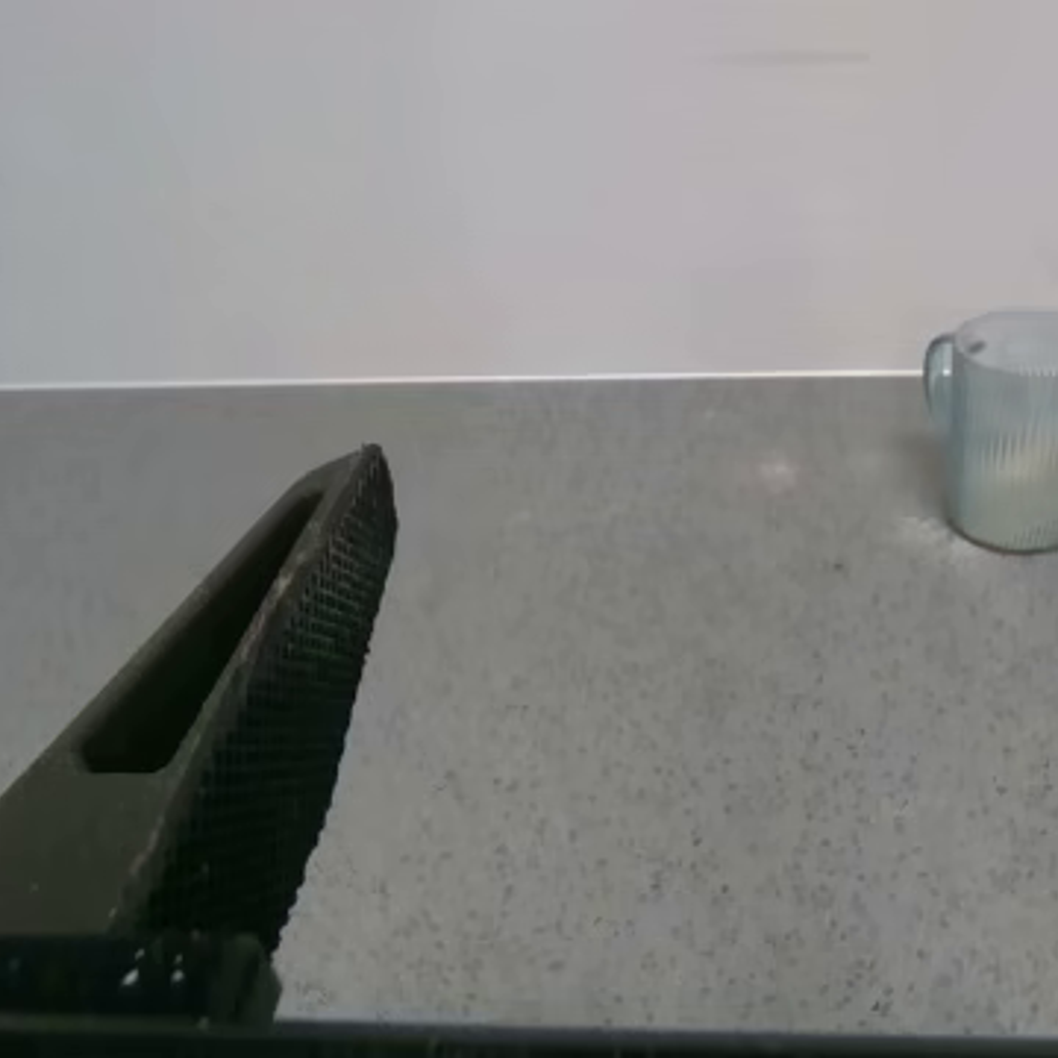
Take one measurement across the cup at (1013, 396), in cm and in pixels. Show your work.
True span: about 12.7 cm
Opposite edges: (972, 539), (1038, 313)
Span in pixels = sqrt((1038 - 972)^2 + (539 - 313)^2) = 235 px
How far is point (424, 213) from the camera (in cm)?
68.5
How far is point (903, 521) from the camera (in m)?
0.547
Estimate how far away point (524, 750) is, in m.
0.419
